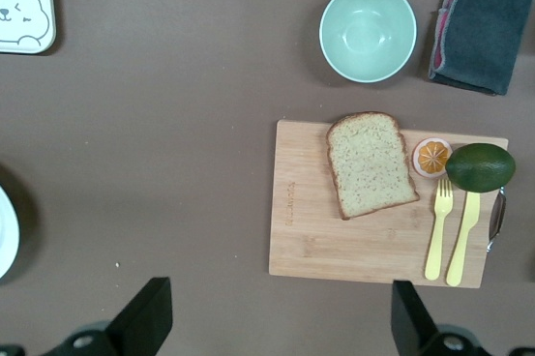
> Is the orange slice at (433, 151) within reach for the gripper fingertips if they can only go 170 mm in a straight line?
no
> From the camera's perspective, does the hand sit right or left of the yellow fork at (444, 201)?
left
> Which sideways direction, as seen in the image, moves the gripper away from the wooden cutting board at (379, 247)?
left
